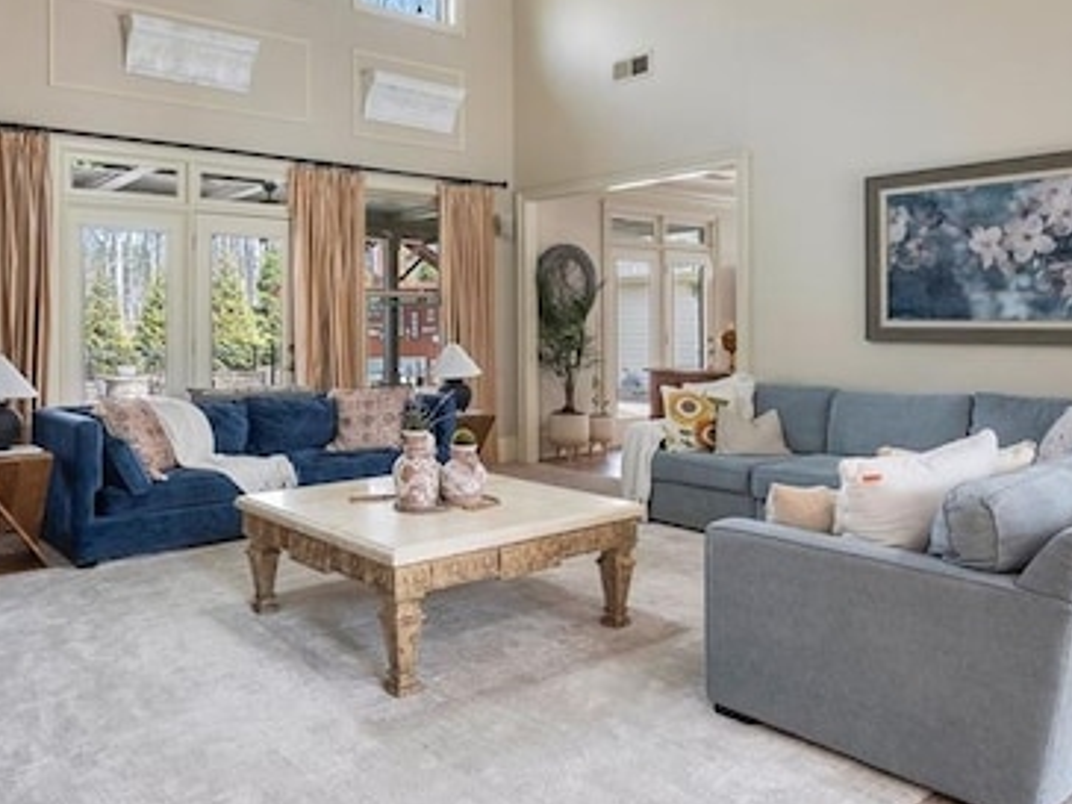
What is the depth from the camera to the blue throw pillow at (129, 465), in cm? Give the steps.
Opposite edges: (105, 430), (148, 491)
True size parallel to the image plane ≈ 38.4 cm
Size in pixels = √((148 - 105)² + (491 - 430)²) = 75 px
Focal length ≈ 900 px
Depth = focal length × true size / size in pixels = 900 × 38.4 / 75 = 460.8 cm
